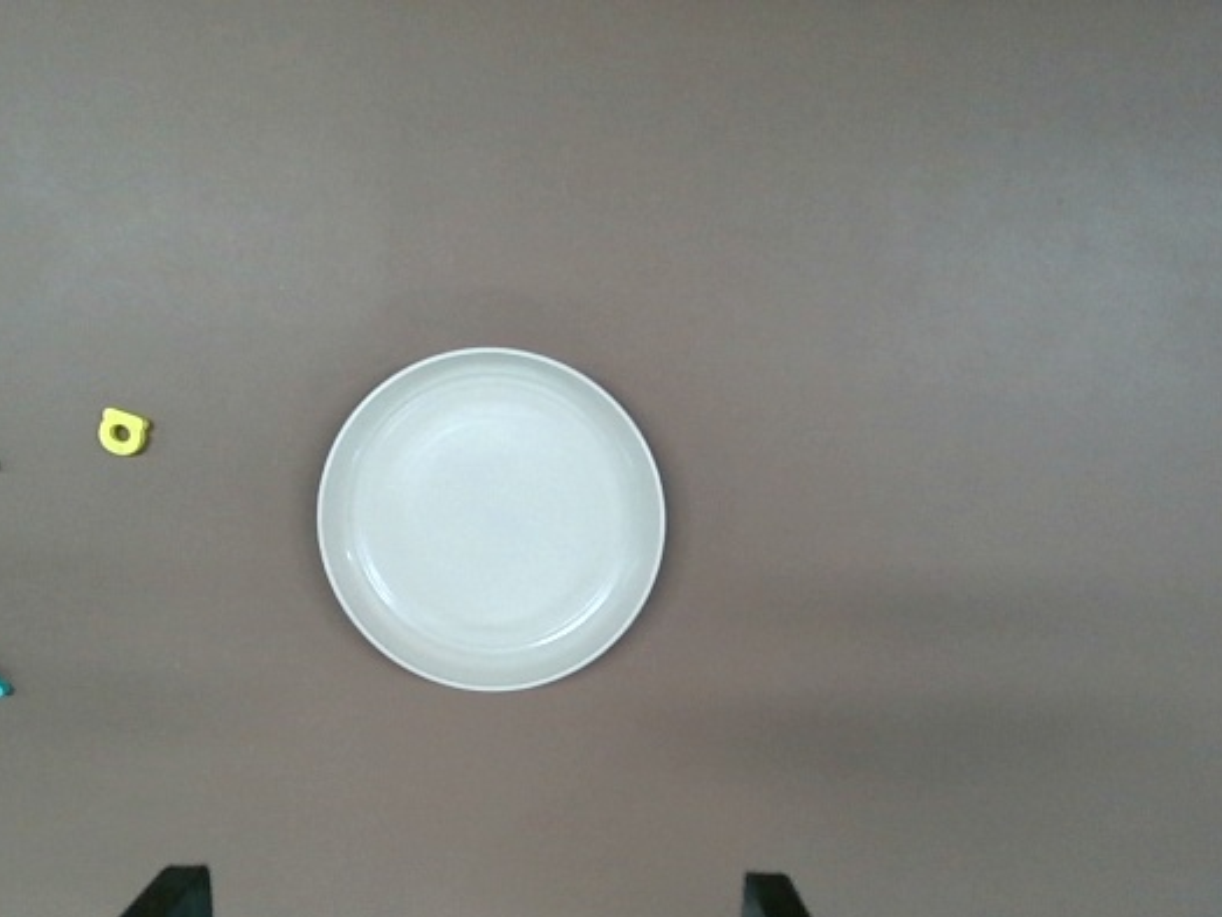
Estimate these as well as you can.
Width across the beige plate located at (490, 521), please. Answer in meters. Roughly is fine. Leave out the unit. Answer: 0.20
